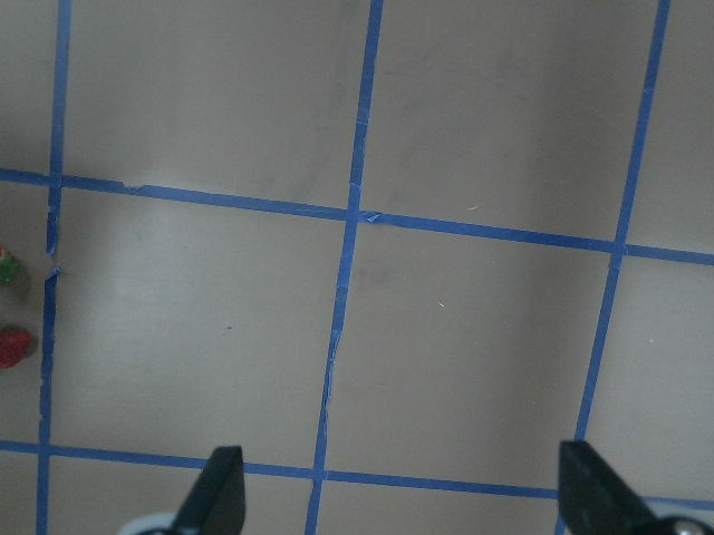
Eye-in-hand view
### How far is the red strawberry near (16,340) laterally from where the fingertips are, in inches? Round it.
left 12in

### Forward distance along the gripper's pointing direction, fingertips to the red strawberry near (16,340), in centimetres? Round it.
26cm

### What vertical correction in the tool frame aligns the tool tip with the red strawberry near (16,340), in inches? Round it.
down 1in

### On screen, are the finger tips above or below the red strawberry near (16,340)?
below

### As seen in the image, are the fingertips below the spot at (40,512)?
no

